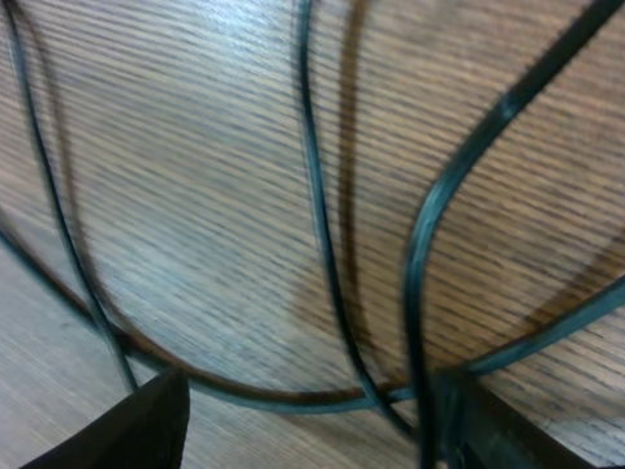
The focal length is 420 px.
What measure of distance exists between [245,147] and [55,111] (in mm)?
72

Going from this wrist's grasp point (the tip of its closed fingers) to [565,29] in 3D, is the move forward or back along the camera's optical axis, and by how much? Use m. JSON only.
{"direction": "back", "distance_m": 0.019}

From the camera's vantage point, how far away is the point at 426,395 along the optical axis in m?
0.102

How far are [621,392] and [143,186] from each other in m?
0.129

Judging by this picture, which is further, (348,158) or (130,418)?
(348,158)

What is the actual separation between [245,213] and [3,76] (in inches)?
4.03

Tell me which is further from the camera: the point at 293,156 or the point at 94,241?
the point at 94,241

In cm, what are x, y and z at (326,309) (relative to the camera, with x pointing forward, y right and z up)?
(10.9, 0.4, -1.9)

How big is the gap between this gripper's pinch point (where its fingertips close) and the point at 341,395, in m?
0.020

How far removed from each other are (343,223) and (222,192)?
3.5 cm

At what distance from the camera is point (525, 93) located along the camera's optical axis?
81 millimetres

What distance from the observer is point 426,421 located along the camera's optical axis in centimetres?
10.3

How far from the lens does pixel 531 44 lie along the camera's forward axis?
3.11 inches

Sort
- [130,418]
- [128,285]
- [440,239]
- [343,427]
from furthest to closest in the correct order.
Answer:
[128,285]
[343,427]
[440,239]
[130,418]

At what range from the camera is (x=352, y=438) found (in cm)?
11.3

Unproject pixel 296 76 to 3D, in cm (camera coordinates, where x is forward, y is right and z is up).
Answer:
(9.9, -0.4, 3.7)

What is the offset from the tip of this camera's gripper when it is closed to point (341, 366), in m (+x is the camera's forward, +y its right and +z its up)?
(0.015, 0.007, 0.000)

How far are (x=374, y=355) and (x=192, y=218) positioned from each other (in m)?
0.062

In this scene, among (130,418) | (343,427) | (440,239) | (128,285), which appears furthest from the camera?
(128,285)

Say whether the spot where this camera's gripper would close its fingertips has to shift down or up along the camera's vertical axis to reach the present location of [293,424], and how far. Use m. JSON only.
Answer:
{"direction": "down", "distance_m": 0.019}

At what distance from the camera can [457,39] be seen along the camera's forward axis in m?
0.084

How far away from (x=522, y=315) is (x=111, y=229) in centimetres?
11.9

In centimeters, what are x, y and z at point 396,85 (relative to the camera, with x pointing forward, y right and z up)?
(9.1, 1.8, 3.2)

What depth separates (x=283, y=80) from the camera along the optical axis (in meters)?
0.101

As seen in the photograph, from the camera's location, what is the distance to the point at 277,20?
0.098m

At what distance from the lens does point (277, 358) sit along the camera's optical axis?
118 mm

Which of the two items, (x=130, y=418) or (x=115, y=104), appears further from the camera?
(x=115, y=104)
